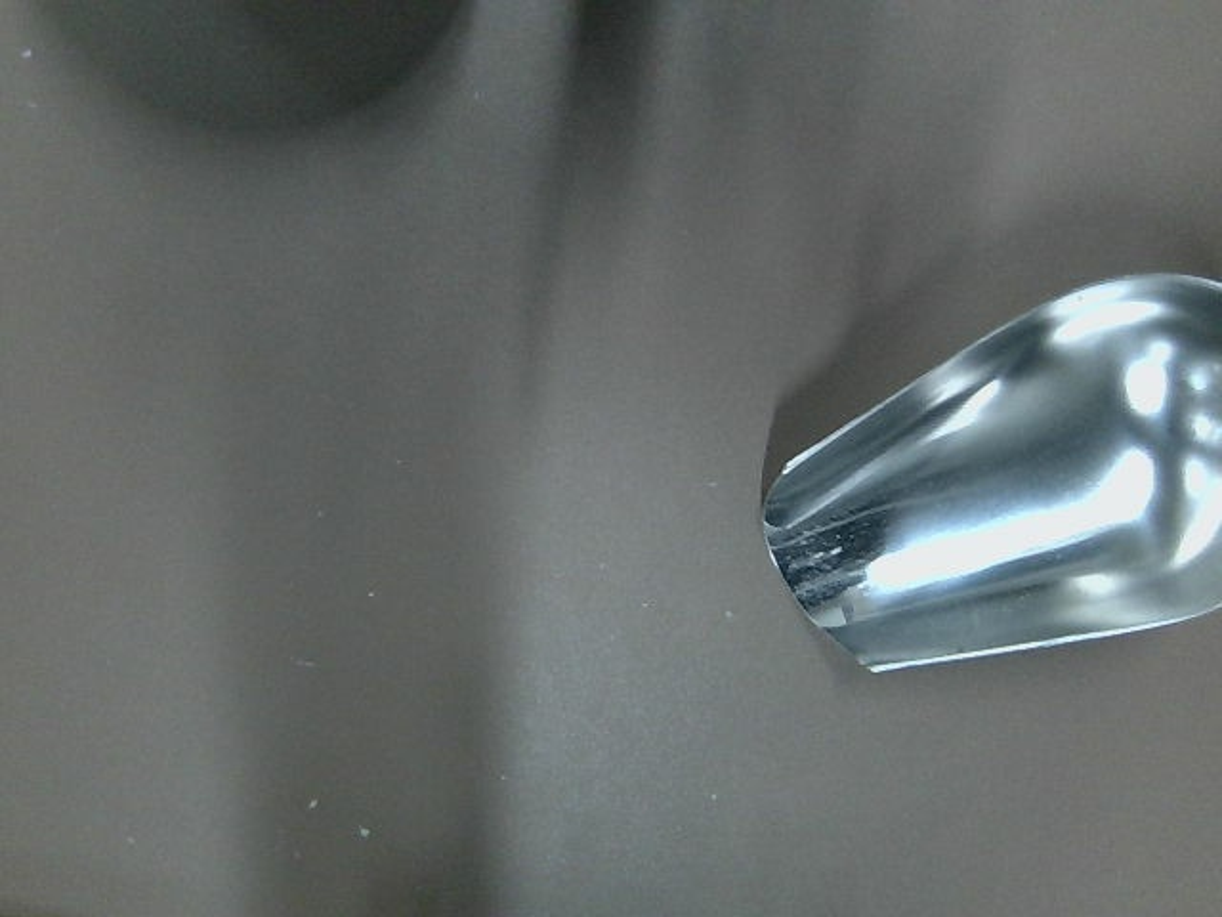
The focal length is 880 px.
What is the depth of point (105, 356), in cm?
27.0
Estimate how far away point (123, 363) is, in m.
0.270
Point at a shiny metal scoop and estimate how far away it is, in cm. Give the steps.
Position in the image: (1024, 501)
Opposite edges: (982, 339), (1031, 647)
Apparent span = sqrt((1031 - 982)^2 + (647 - 339)^2) = 312 px
Actual span ≈ 9.2 cm
Depth = focal length * actual span / apparent span = 880 * 9.2 / 312 = 25.9 cm
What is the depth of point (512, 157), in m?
0.259
